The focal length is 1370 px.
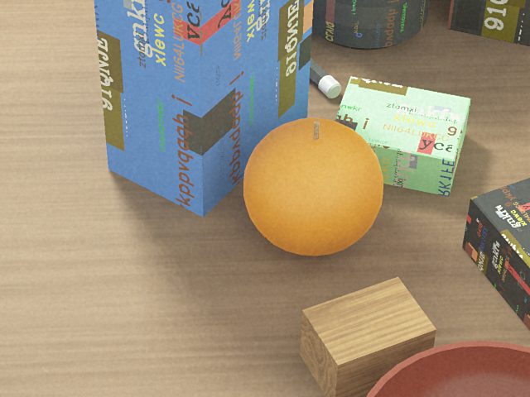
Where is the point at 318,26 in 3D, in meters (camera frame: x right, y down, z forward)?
(0.032, -0.102, 0.809)

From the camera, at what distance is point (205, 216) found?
71.0 centimetres

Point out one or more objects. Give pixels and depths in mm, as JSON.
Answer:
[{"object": "box", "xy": [408, 131], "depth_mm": 720}]

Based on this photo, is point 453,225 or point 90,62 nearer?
point 453,225

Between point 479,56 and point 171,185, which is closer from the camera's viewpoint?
point 171,185

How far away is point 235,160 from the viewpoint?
0.713 m

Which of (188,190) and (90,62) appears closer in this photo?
(188,190)

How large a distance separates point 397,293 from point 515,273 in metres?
0.063

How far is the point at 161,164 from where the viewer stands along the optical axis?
0.703 meters

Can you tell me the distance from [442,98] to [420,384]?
19.5 cm

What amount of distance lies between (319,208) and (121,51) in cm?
12.4

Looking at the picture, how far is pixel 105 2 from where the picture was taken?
0.652 metres

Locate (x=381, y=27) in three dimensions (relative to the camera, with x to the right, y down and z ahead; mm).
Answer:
(68, -100, 795)

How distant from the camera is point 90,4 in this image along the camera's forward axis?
841 millimetres

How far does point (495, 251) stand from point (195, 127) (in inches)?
6.24

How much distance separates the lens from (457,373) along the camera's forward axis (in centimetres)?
60.8

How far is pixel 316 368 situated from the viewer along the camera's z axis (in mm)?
628

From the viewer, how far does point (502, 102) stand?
0.780 meters
